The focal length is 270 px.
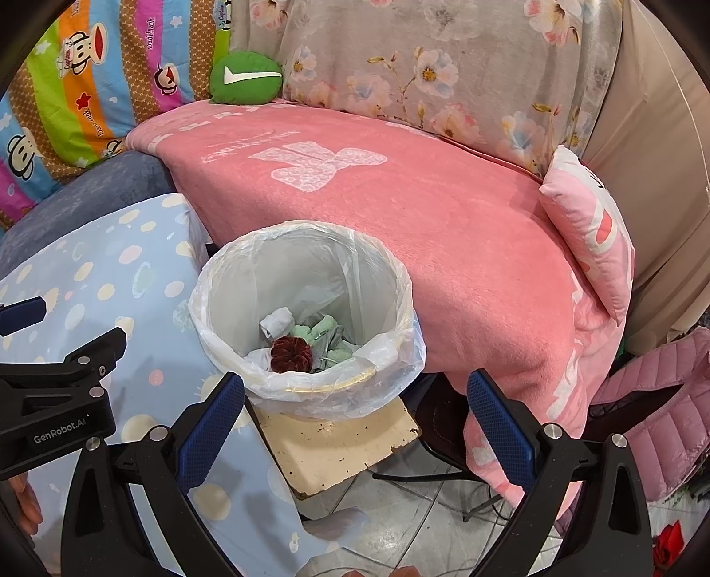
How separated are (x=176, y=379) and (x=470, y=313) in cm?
34.9

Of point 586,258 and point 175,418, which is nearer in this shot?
point 175,418

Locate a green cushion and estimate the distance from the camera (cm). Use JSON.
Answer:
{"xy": [246, 77], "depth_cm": 85.6}

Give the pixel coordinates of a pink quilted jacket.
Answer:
(656, 412)

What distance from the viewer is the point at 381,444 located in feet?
1.462

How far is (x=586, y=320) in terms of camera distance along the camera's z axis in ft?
1.531

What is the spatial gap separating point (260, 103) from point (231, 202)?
0.871 m

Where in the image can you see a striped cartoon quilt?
(89, 75)

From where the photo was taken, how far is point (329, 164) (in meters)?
0.512

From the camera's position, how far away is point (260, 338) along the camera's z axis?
445 millimetres

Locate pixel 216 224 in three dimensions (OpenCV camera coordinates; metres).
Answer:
(-0.324, -0.170, 0.559)

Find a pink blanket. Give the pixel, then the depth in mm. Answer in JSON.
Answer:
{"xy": [398, 212], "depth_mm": 427}

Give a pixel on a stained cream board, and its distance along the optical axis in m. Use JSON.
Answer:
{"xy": [337, 448], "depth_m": 0.430}

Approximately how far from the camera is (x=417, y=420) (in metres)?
0.518

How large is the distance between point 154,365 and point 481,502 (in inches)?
44.00

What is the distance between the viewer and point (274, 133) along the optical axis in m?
0.639

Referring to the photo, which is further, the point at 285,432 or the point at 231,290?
the point at 285,432

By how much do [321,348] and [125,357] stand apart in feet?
0.950

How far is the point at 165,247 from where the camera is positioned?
13.90 inches

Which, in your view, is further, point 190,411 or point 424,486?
point 424,486

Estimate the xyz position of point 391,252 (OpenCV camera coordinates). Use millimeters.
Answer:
(44, -59, 350)

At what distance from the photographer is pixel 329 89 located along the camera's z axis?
2.945ft

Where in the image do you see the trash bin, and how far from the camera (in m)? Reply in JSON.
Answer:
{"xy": [305, 389], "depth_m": 0.239}
